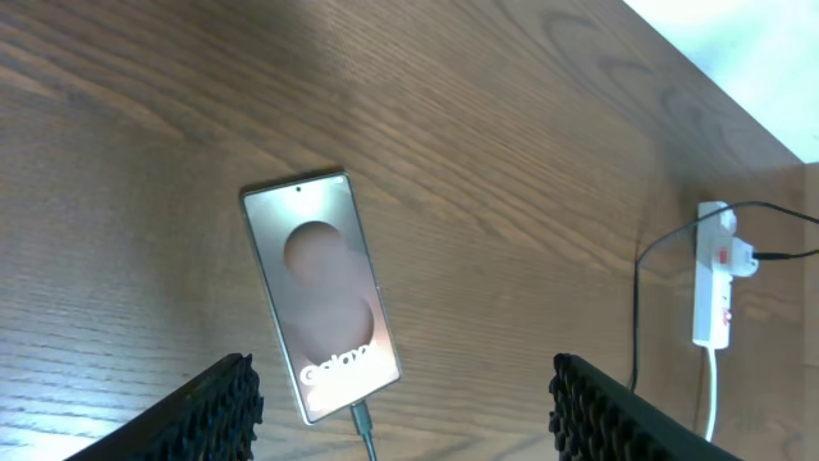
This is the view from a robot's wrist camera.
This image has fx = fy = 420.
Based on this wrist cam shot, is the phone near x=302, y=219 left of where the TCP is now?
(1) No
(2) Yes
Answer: 2
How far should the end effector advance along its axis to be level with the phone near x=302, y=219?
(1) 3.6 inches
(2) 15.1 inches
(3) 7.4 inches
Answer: 3
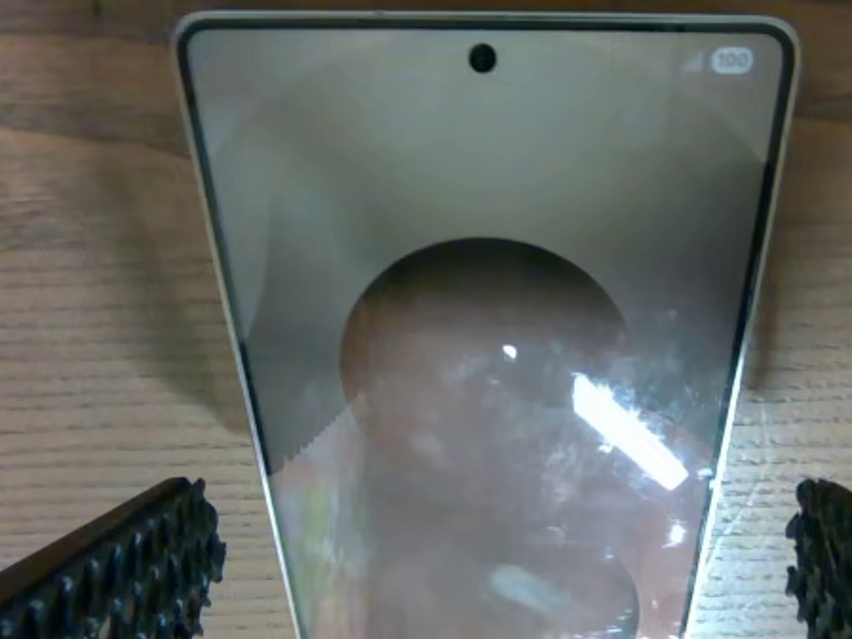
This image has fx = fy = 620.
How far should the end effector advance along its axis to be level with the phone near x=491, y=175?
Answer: 0.5 inches
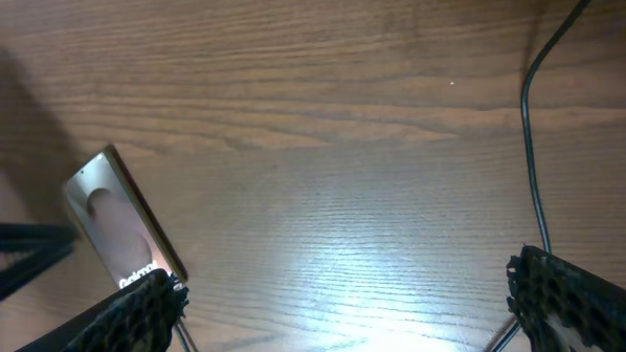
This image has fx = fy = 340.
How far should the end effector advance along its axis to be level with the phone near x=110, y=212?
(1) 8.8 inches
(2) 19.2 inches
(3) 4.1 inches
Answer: 1
